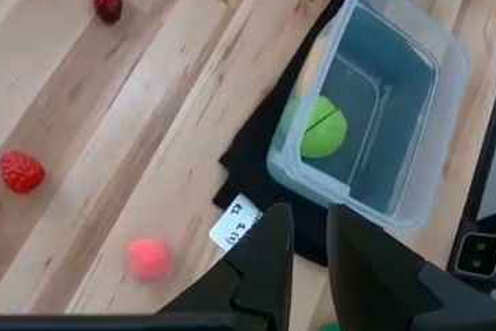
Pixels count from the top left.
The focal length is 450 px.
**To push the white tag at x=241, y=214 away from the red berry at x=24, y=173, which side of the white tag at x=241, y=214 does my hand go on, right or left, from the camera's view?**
left

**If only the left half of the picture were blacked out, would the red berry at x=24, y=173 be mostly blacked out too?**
yes

